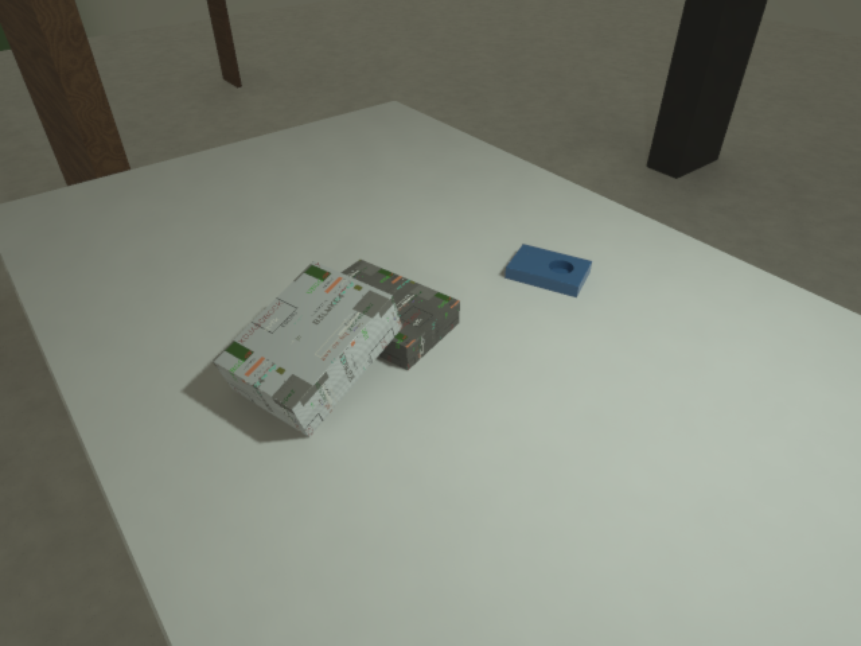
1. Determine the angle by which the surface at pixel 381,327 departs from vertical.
0°
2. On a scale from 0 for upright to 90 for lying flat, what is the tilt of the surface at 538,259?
90°
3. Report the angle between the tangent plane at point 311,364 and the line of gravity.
76°
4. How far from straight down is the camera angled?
51°
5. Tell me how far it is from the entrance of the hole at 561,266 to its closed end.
1.0 cm
